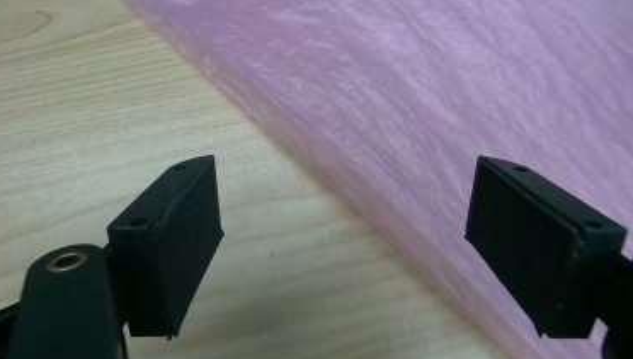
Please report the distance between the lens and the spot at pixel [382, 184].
146mm
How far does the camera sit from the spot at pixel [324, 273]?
129mm
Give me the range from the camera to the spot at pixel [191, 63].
159mm
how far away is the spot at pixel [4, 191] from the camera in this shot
127mm
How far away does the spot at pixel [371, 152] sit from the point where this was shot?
151mm
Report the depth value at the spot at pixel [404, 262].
134mm
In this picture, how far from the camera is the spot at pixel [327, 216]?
138mm
